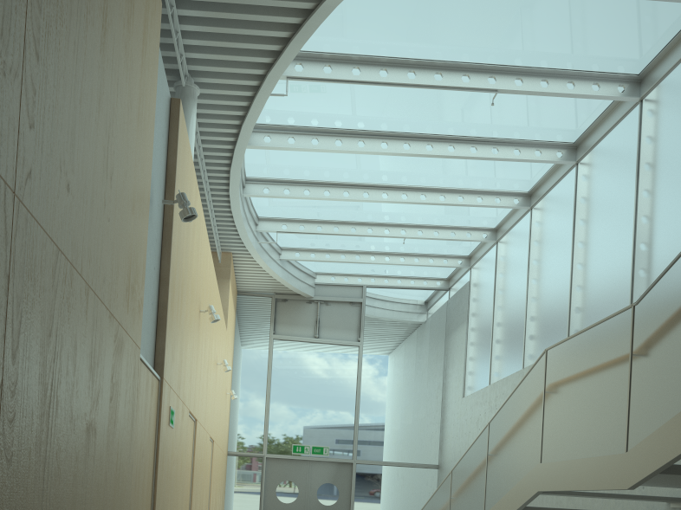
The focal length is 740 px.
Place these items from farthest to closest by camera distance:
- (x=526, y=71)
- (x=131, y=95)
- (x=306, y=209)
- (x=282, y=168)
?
(x=306, y=209), (x=282, y=168), (x=526, y=71), (x=131, y=95)

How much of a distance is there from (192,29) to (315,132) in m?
3.19

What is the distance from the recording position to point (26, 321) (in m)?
2.36

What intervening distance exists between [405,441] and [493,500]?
896 centimetres

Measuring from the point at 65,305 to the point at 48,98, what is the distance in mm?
675

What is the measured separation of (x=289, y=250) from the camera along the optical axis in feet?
50.2

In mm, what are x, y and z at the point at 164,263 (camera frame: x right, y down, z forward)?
(-1288, 75, 5675)

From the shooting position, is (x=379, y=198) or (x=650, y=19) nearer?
(x=650, y=19)

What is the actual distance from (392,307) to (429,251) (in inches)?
82.7

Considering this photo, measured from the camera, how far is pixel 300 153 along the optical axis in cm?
1108

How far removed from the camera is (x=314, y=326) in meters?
16.7

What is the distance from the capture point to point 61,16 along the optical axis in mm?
2844

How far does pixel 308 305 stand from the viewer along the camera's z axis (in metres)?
16.8

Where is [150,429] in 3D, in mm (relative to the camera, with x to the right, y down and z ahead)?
(-1318, 1166, 5012)

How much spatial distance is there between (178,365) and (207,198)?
4.79 m

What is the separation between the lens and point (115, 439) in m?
3.69

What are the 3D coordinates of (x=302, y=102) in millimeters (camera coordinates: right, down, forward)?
(-435, -1702, 9709)

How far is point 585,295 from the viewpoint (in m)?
9.68

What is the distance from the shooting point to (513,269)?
42.1 feet

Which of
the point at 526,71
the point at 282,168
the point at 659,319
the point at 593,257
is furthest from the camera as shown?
the point at 282,168

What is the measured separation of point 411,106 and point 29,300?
7846 mm

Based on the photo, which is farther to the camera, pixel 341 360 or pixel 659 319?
pixel 341 360
